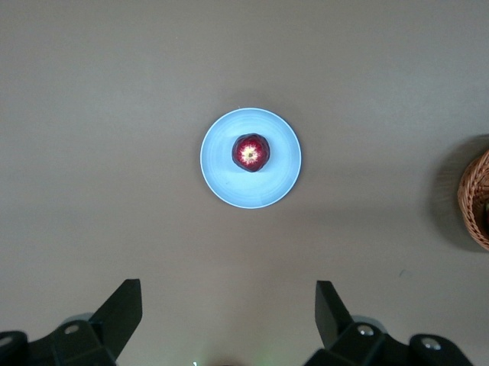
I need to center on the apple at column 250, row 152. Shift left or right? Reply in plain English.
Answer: Relative to the end effector, the apple at column 250, row 152 falls on the right.
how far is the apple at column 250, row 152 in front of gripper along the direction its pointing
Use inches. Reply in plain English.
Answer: The gripper's remaining advance to be level with the apple at column 250, row 152 is 14.3 inches.
